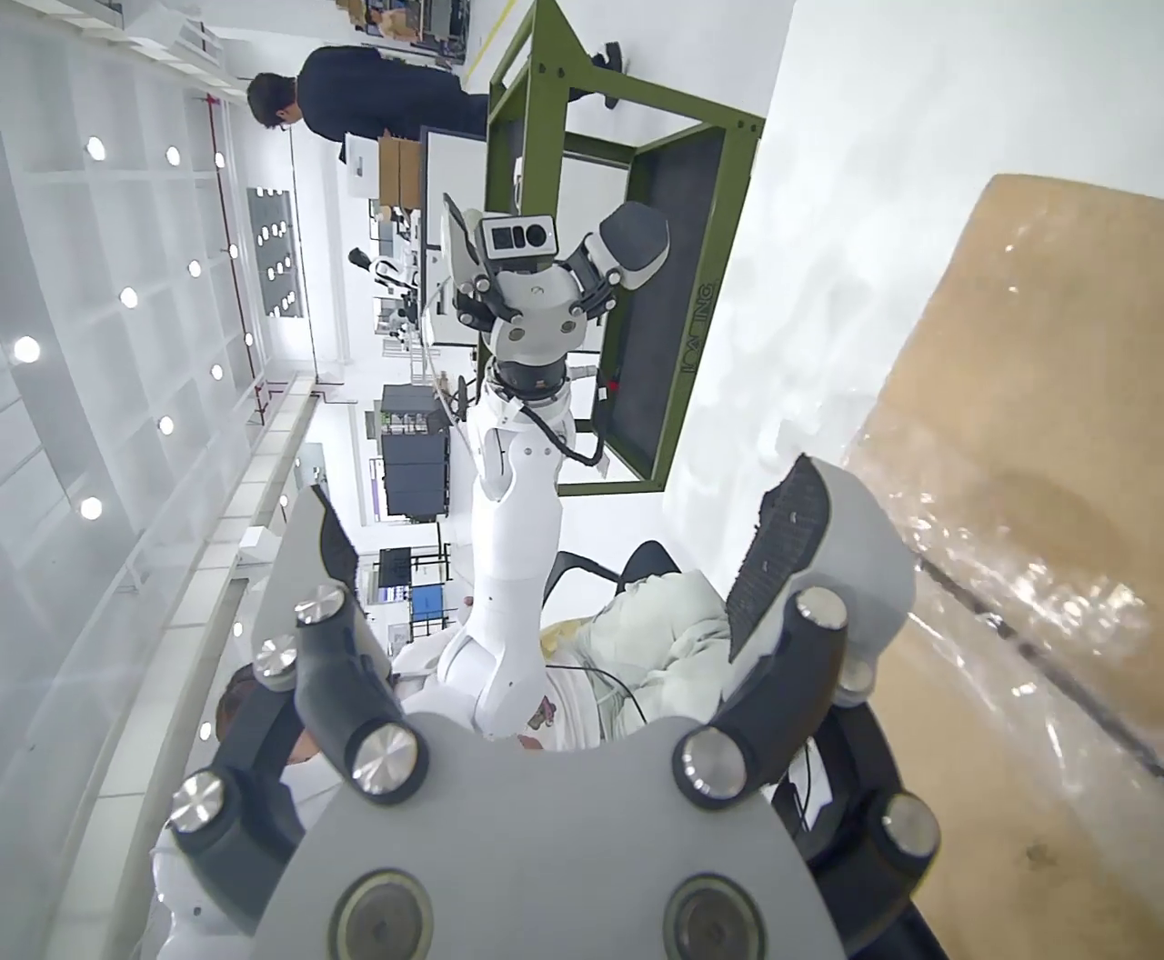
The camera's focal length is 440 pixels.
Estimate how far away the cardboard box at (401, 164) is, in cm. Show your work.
Physical span ≈ 19.9 cm
Edges: (401, 139), (401, 206)
Span in the image = 206 − 139 = 67 px
Depth = focal length × physical span ÷ span in the image = 440 × 19.9 ÷ 67 = 130.7 cm
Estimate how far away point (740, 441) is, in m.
0.452
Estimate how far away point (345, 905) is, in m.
0.044
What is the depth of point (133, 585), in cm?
449.8
